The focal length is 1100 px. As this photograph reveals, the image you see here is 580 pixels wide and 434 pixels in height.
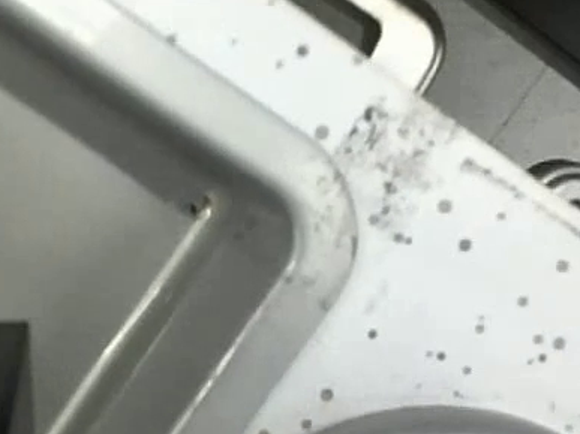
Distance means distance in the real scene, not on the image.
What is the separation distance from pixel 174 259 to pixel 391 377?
74mm

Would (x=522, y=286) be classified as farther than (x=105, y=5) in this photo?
Yes

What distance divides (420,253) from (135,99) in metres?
0.08

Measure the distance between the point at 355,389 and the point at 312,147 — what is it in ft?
0.20

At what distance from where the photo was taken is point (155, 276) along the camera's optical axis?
0.31 m

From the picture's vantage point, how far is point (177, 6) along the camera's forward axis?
24.0 cm

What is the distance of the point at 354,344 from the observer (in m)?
0.27

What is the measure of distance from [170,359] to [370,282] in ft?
0.19

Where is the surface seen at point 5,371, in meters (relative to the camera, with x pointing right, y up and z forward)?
(-0.035, -0.019, 0.132)

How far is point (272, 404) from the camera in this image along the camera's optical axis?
26.7 centimetres

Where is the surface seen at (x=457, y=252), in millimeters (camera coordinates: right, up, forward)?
(39, -8, 267)

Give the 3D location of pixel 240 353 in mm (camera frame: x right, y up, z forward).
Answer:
(-12, -32, 254)

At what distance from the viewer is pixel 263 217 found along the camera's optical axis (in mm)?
274

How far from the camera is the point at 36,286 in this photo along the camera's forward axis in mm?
308

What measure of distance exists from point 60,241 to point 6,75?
0.162 ft

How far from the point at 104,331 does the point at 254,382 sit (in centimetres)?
7.1

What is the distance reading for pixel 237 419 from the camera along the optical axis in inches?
10.01

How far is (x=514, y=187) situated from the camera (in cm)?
26.8

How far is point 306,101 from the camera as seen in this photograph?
25.2cm
